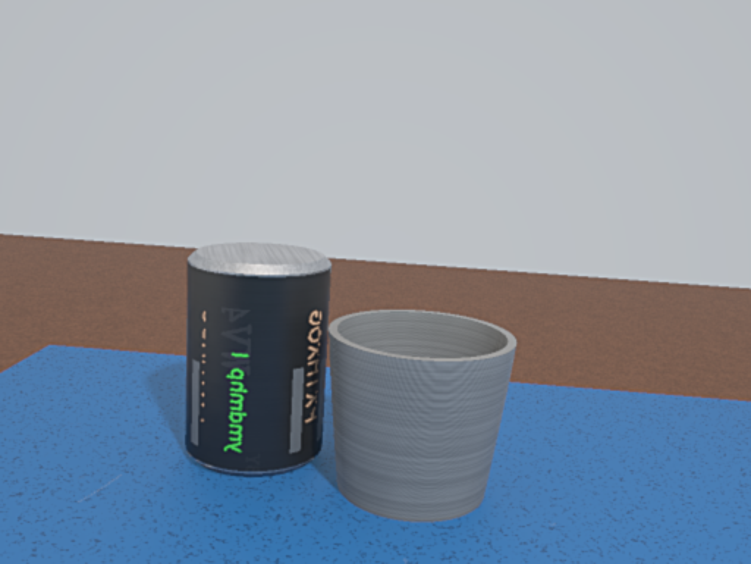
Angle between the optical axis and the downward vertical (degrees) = 78
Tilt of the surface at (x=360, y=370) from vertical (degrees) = 5
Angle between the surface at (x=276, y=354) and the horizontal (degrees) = 90
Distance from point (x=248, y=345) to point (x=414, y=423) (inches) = 3.6
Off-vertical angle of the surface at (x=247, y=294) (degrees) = 0
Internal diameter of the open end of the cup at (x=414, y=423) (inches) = 3.3
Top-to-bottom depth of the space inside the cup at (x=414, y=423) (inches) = 3.1
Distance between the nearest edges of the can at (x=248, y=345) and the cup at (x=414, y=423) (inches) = 0.3
